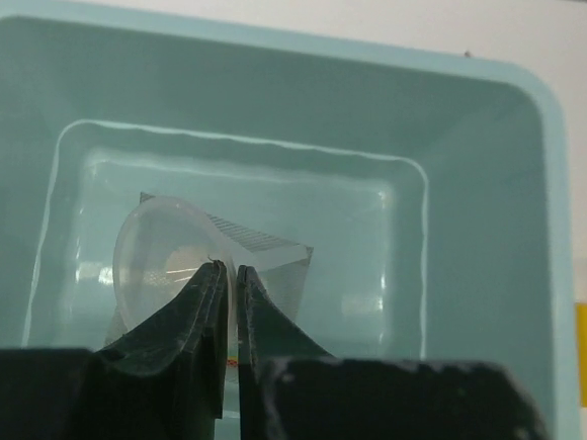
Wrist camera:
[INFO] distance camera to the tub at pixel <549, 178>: 0.220 metres.
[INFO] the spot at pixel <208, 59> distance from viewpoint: 0.213 metres.
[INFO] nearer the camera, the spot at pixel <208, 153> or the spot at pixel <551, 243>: The spot at pixel <551, 243>.
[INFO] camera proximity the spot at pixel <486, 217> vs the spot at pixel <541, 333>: The spot at pixel <541, 333>.
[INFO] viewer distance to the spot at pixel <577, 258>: 0.384 metres.
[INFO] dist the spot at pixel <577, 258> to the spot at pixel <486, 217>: 0.180 metres.
